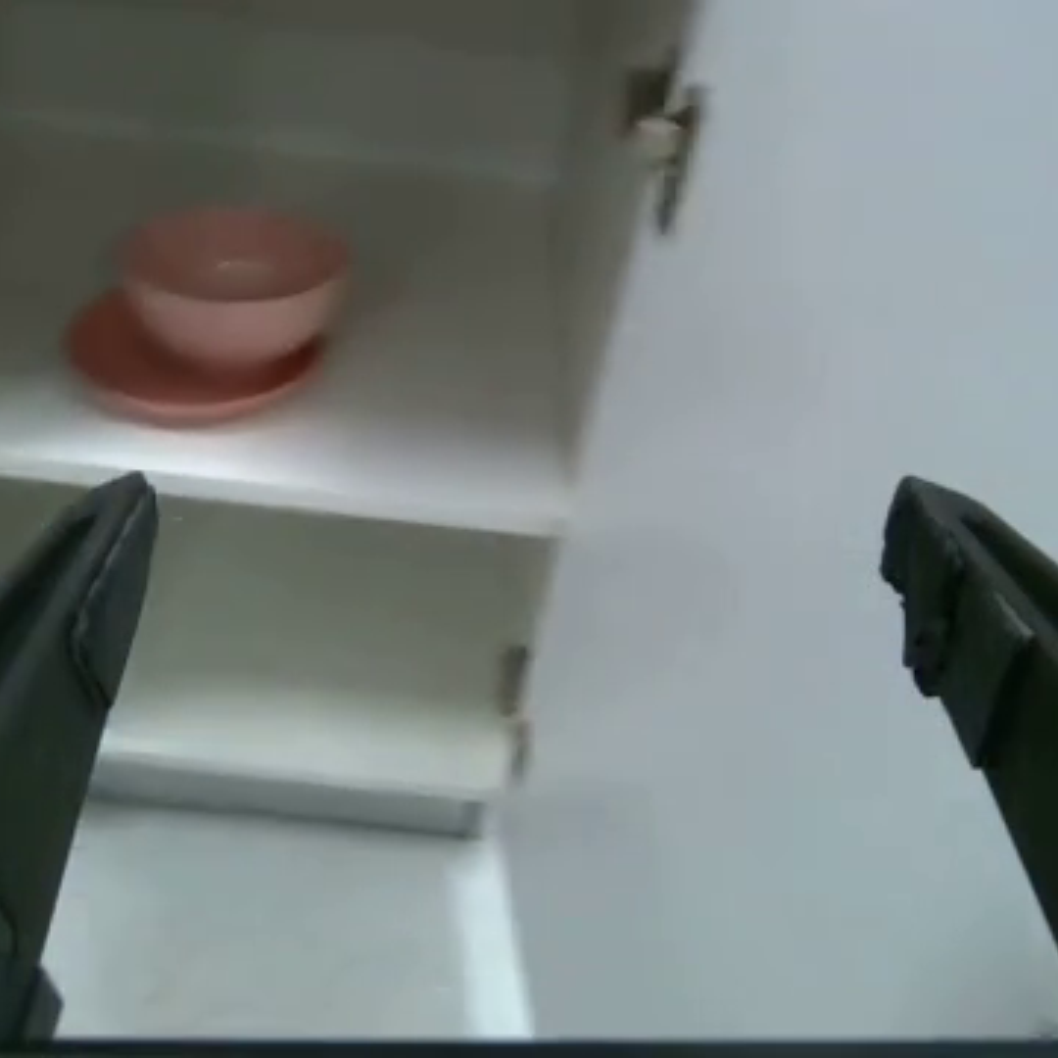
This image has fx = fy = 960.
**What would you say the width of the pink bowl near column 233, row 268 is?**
12.8 cm

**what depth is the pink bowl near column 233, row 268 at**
63.9 cm

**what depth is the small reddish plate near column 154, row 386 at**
57.7 cm

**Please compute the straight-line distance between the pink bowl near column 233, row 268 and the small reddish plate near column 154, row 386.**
11.3 cm

